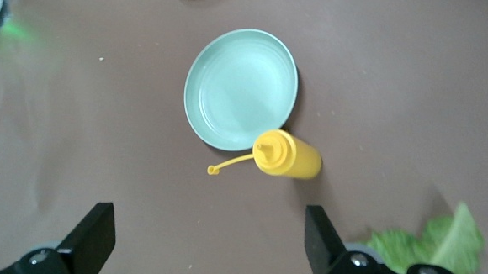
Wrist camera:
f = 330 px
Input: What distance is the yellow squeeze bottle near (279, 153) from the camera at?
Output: 12.7 in
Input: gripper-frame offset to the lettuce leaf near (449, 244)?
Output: right 9.3 in, down 4.6 in, forward 6.2 in
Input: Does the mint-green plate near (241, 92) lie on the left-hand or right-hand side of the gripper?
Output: right
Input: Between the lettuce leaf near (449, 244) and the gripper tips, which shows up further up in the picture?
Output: the gripper tips
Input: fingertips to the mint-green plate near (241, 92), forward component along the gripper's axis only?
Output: 14.7 in
